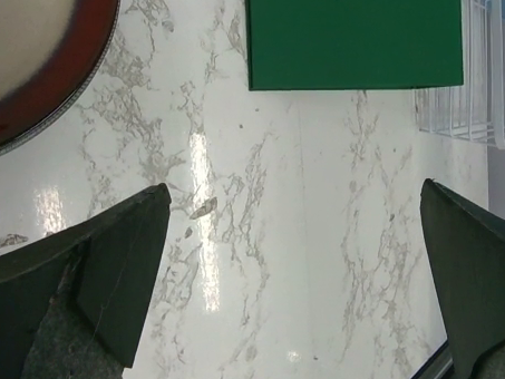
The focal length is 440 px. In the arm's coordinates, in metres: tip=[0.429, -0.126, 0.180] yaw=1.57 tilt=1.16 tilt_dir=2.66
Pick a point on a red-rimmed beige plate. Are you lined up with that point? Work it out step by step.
Red-rimmed beige plate: pixel (1, 13)
Where the gripper would land if lowered vertically: (91, 182)
Offset right in the image ≈ -0.057 m
Offset up in the image ≈ 0.082 m
Image right, in the arm's axes = (cos(yaw), sin(yaw)) = (cos(1.57), sin(1.57)) = (0.001, 1.000)
Image up, in the arm's axes = (-sin(yaw), cos(yaw)) = (-1.000, 0.001)
Move = offset right × image right + offset up × image up = -0.057 × (0.001, 1.000) + 0.082 × (-1.000, 0.001) = (-0.082, -0.057) m
New position = tip + move = (0.429, -0.126) + (-0.082, -0.057) = (0.347, -0.183) m
Length of the move = √((-0.082)² + (-0.057)²) = 0.100 m
Lined up (within 0.02 m)? 0.100 ≥ 0.02, so no
